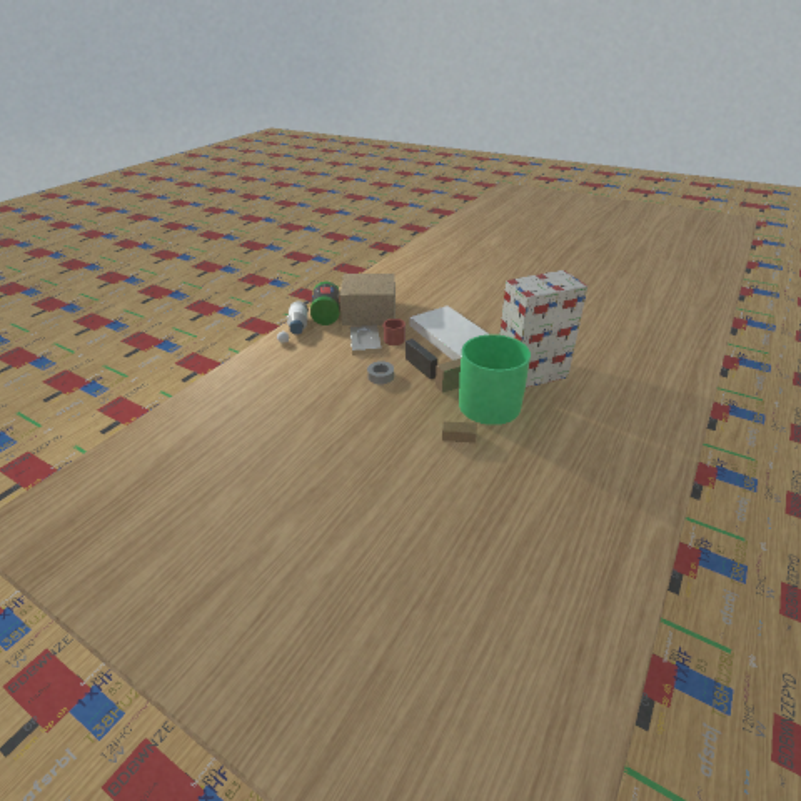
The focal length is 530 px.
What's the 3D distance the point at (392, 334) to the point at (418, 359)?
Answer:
0.105 meters
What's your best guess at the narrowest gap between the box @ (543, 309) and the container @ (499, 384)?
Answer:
0.009 meters
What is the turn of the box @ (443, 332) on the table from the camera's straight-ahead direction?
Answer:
30°
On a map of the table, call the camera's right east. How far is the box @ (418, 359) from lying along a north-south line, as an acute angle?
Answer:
32°
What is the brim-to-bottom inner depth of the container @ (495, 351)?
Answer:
0.108 meters
